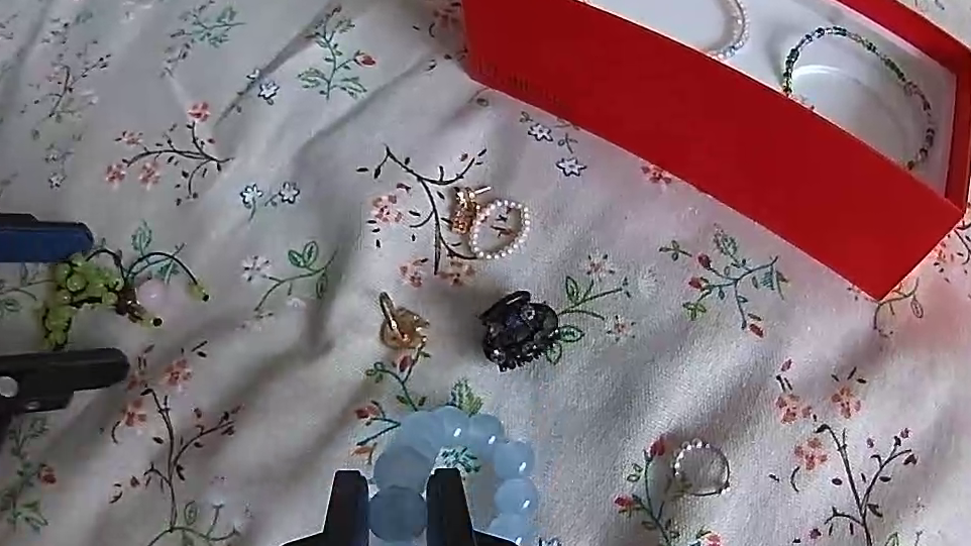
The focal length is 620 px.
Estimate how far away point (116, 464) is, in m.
0.19
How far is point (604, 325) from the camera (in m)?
0.18
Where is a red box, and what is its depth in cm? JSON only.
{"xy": [711, 106], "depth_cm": 16.2}
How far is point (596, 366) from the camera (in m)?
0.18
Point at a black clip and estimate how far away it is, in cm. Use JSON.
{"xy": [519, 328], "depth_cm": 17.7}
